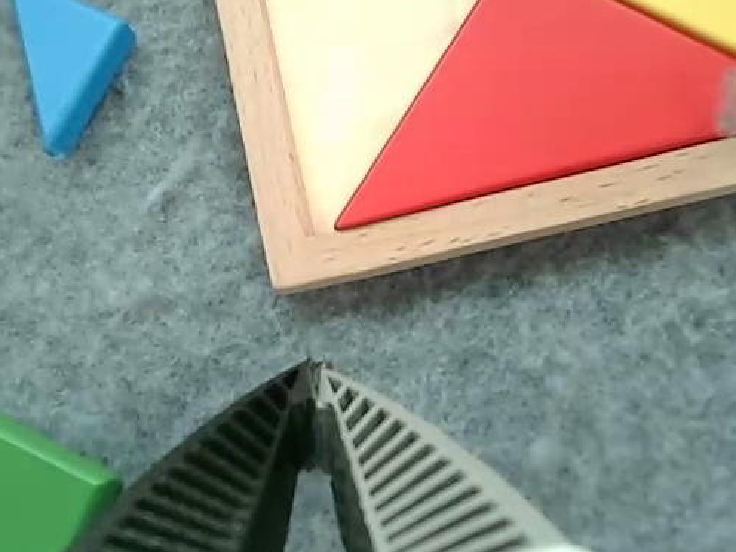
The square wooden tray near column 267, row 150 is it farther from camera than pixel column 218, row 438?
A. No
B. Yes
B. Yes
